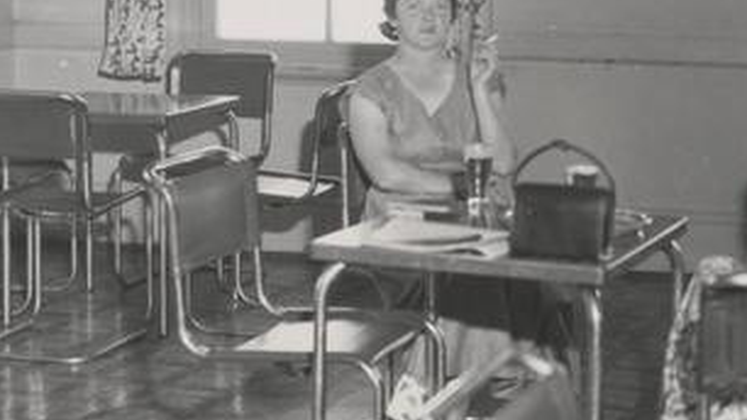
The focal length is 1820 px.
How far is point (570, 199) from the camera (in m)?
3.48
